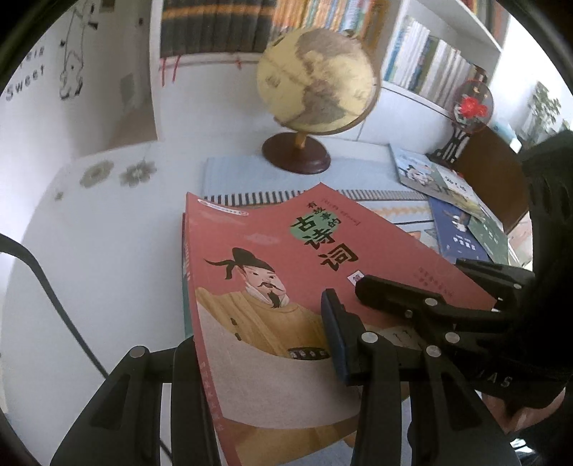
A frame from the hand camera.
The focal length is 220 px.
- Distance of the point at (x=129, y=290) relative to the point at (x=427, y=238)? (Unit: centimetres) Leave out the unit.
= 47.3
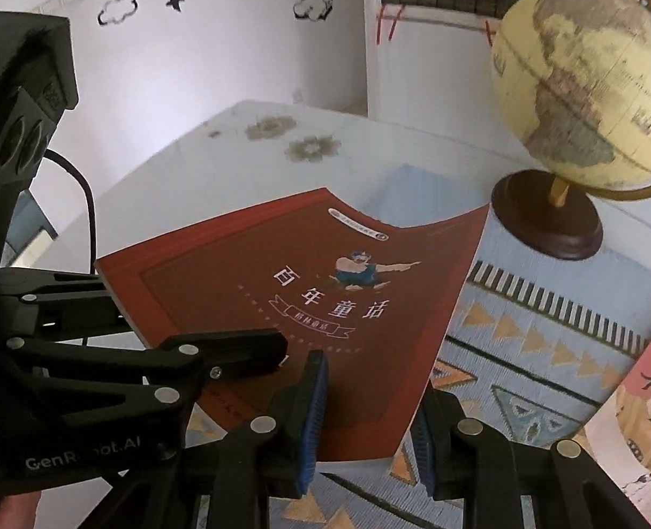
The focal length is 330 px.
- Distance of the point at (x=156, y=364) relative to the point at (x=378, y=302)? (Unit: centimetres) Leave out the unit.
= 10.7
